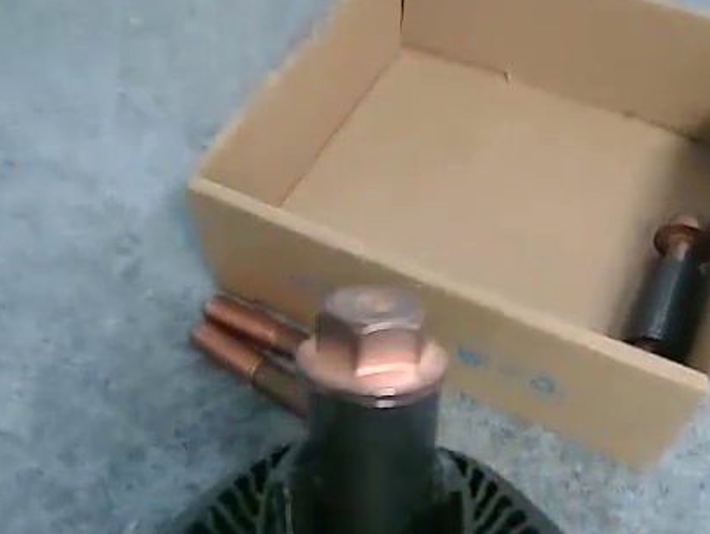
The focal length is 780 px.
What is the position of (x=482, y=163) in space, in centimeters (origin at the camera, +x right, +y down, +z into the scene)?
(4.9, -4.0, 30.1)

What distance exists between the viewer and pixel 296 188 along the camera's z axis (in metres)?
0.294

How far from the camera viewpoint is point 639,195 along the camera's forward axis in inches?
11.40

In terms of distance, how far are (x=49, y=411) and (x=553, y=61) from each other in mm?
225

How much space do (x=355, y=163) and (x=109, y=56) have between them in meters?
0.123

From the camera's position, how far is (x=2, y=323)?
0.263 m

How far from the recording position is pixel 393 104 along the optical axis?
0.322m

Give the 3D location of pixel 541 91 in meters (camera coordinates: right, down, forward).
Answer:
(0.078, -0.073, 0.326)

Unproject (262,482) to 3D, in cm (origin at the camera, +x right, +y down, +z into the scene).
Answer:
(-1.3, 3.1, 11.2)

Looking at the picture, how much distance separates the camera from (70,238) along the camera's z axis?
11.22 inches

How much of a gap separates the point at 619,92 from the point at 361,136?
0.104 m

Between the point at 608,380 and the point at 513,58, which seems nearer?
the point at 608,380

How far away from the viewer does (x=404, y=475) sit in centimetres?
10.7

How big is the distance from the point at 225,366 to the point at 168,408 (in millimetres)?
21

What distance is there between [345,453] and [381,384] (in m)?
0.012

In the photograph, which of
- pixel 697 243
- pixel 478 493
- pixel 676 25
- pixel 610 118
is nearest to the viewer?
pixel 478 493

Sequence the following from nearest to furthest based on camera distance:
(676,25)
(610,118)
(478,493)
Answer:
(478,493)
(676,25)
(610,118)

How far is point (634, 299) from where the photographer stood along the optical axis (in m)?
0.260

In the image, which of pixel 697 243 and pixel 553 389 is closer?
pixel 553 389

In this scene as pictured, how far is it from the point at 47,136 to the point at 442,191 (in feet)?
0.507

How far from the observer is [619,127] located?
1.025 ft

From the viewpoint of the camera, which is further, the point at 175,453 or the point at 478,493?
the point at 175,453

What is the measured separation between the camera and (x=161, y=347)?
256 millimetres
